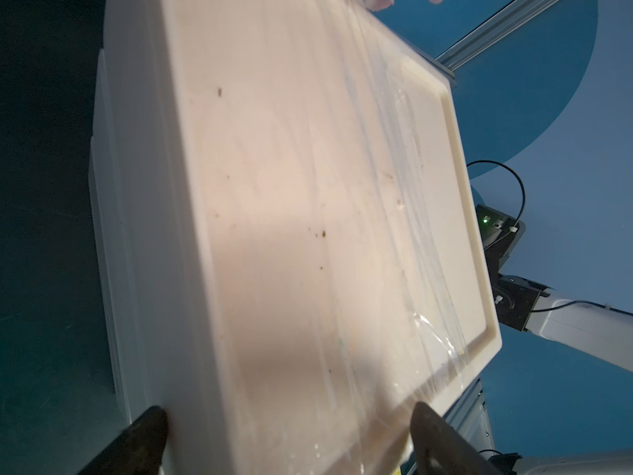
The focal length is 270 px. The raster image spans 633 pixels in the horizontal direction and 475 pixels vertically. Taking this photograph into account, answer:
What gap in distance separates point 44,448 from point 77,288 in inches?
4.34

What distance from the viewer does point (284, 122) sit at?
3.39 inches

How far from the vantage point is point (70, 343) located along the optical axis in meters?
0.19

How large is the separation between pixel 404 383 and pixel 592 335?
1.264 feet

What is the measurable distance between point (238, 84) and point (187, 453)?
0.10 m

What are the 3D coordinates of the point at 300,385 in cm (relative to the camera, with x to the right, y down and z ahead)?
(-0.5, 3.9, 7.1)

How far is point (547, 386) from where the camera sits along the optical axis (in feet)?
2.02

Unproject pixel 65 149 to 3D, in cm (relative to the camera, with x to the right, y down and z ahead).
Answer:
(-21.7, -7.1, 21.1)

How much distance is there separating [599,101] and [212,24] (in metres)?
0.70

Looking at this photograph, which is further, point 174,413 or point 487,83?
point 487,83

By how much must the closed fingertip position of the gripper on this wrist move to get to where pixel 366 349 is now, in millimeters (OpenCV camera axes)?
(27, -20, 1)

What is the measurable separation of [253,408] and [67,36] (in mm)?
343

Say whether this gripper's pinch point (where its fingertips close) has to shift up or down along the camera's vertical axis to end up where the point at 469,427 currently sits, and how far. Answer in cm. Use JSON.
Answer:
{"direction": "down", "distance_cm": 34.8}

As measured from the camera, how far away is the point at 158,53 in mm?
66

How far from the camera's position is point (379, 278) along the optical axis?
0.348 feet

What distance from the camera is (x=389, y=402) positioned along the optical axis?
9.6cm

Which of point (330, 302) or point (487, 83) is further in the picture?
point (487, 83)

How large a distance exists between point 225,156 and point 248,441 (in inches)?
2.60

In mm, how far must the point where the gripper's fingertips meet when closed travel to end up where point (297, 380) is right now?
29

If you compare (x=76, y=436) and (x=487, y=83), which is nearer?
(x=76, y=436)

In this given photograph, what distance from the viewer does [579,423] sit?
59.0 cm

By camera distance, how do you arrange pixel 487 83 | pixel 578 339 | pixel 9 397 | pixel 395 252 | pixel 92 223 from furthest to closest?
pixel 487 83 > pixel 578 339 > pixel 92 223 > pixel 9 397 > pixel 395 252

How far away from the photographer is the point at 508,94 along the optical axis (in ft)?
1.98

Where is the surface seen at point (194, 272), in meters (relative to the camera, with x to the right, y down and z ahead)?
(-0.030, 0.008, 0.061)

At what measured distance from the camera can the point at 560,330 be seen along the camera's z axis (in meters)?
0.36

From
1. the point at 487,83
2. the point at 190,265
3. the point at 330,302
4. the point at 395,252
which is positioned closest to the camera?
the point at 190,265

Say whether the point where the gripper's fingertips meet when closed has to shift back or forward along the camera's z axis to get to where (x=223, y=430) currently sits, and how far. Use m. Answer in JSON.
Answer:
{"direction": "back", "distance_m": 0.034}
